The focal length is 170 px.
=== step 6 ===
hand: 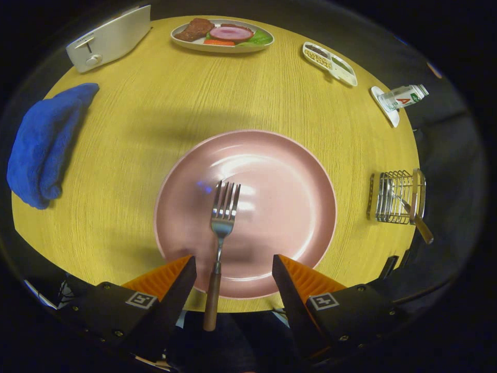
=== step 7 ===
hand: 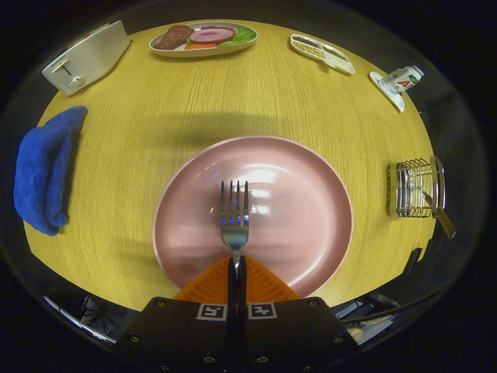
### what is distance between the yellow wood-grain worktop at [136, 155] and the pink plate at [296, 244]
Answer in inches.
It's about 8.3 in.

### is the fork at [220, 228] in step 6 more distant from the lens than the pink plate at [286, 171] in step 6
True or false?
false

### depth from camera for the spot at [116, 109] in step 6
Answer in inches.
I'd say 5.9 in.

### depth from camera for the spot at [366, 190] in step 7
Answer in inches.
That's 7.9 in.

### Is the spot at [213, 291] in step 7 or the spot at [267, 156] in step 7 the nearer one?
That would be the spot at [213, 291] in step 7.

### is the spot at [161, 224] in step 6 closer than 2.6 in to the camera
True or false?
false

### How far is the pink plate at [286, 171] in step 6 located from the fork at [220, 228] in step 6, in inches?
Roughly 4.1 in.

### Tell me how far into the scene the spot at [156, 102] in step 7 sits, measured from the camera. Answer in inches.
The camera is 6.7 in from the spot at [156, 102] in step 7.

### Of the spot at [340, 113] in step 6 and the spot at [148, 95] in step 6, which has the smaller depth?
the spot at [148, 95] in step 6

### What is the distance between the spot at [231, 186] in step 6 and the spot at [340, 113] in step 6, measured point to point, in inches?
It comes to 10.3 in.

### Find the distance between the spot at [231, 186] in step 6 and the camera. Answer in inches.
Depth: 6.8 in.

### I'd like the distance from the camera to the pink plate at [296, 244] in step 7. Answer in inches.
I'd say 6.5 in.

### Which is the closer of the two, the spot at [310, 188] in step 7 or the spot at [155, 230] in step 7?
That's the spot at [155, 230] in step 7.

